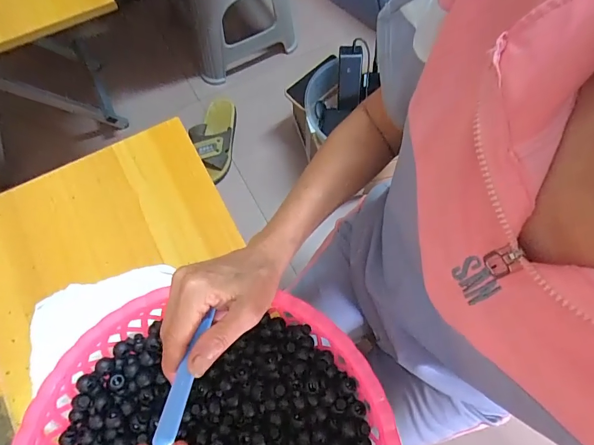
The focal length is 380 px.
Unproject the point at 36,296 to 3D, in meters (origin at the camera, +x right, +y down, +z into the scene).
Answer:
(-0.303, 0.085, 0.447)

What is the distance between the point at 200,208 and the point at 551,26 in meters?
0.397

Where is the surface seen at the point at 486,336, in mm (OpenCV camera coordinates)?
(129, 78, 262)

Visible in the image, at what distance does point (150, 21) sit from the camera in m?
1.047

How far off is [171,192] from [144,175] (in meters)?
0.042

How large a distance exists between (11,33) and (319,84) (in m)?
0.554

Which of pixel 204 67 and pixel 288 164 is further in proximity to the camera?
pixel 204 67

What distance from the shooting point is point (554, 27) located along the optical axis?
185mm

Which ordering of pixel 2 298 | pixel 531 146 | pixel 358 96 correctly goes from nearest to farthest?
1. pixel 531 146
2. pixel 2 298
3. pixel 358 96

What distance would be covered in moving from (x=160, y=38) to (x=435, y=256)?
1120 mm

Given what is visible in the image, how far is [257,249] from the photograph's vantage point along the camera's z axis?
1.053 feet

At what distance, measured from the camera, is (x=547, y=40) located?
188mm

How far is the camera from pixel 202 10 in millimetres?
983

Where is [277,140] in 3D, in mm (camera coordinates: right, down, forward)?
(-56, -232, 1088)

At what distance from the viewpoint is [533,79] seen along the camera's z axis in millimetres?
191

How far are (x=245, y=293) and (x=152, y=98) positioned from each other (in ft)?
3.223

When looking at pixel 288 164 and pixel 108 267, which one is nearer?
pixel 108 267

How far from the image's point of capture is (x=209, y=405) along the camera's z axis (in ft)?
1.156

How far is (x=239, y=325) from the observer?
279mm

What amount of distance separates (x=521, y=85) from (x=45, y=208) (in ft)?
1.678

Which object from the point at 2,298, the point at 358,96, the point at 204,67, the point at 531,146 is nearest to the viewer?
the point at 531,146

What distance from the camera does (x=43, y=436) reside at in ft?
1.054

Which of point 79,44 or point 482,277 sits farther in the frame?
point 79,44
